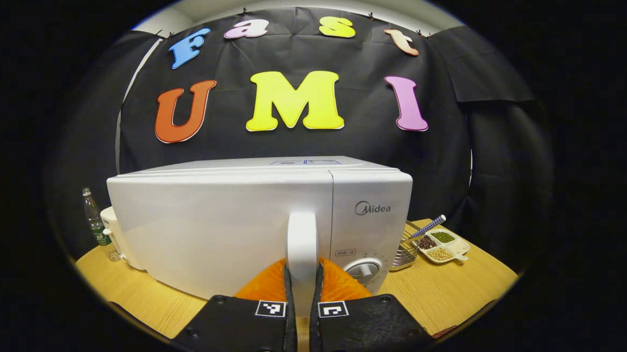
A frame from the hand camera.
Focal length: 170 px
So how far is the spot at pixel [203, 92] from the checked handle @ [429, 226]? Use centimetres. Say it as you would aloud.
eighty-three centimetres

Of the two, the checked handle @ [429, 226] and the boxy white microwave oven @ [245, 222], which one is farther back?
the checked handle

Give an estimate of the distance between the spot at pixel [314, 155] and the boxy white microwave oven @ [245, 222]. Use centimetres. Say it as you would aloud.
forty-seven centimetres

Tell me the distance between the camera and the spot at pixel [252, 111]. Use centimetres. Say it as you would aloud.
fifty-three centimetres

